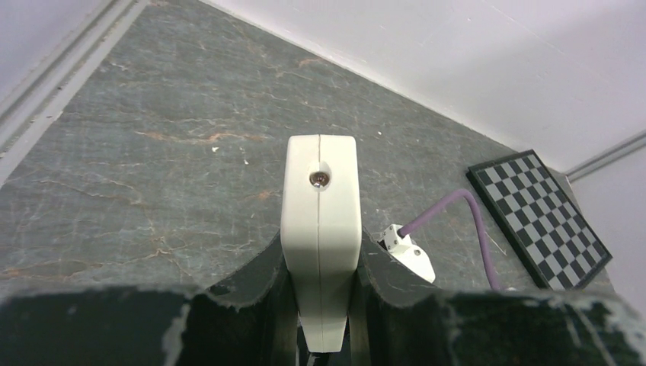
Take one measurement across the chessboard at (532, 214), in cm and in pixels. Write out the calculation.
Actual span ≈ 31.1 cm
Edges: (494, 161), (585, 285)
Span in the image = √((585 - 494)² + (285 - 161)²) = 154 px
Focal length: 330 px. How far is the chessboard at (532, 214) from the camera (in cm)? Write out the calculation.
Distance = focal length · actual span / span in the image = 330 · 31.1 / 154 = 66.6 cm
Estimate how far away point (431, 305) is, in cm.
4.0
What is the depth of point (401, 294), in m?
0.070
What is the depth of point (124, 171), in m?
0.399
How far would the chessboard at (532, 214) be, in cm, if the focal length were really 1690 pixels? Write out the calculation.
Distance = focal length · actual span / span in the image = 1690 · 31.1 / 154 = 341.3 cm
